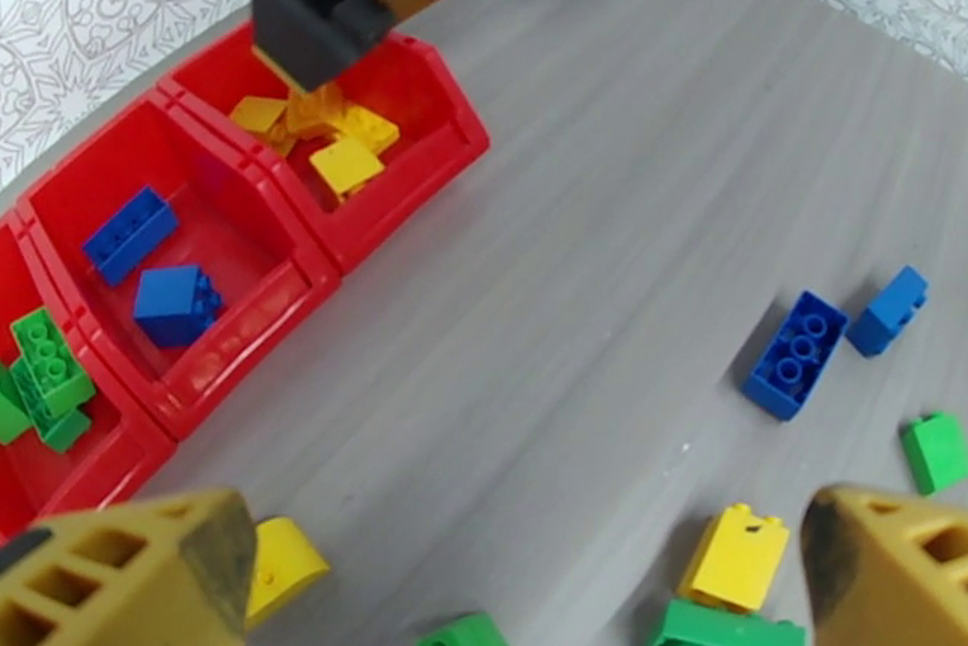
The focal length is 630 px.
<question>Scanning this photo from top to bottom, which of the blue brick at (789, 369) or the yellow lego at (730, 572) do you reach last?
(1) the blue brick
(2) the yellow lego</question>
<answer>(2) the yellow lego</answer>
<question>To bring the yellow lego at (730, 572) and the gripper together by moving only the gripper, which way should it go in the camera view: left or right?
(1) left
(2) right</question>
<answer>(2) right</answer>
